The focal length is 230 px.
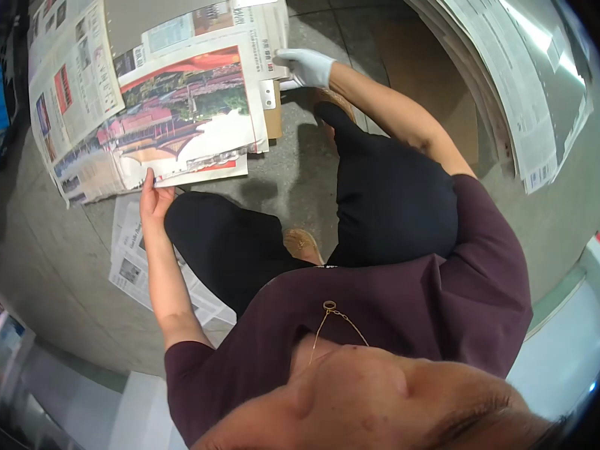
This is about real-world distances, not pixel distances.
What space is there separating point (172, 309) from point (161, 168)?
0.293 m

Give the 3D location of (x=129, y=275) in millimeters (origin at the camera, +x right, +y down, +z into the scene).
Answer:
(-790, 244, 844)

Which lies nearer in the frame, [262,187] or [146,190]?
[146,190]

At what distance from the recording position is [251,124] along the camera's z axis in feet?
1.435

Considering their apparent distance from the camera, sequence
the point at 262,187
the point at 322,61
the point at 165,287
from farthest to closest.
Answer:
1. the point at 262,187
2. the point at 165,287
3. the point at 322,61

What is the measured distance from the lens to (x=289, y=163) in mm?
622

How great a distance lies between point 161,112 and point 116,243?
682mm

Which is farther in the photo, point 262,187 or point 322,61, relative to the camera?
point 262,187

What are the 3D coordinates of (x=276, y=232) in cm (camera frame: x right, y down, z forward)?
(-6.0, 2.0, 59.8)

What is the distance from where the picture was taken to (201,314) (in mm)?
978

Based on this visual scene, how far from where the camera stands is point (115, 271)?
2.731 ft

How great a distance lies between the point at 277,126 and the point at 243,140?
0.079 metres

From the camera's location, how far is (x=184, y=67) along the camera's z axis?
350 mm

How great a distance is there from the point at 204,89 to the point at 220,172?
0.187 meters

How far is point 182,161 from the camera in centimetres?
42.5

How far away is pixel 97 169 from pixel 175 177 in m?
0.290

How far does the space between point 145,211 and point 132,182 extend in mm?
106

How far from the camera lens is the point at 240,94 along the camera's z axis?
409 mm

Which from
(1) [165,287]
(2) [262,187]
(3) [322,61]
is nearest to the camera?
(3) [322,61]

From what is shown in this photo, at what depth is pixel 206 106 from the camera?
1.337ft

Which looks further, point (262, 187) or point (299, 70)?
point (262, 187)

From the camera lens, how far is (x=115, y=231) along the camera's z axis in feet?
2.348

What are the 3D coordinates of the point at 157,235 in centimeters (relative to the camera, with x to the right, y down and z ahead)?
(-28.7, 2.3, 40.5)
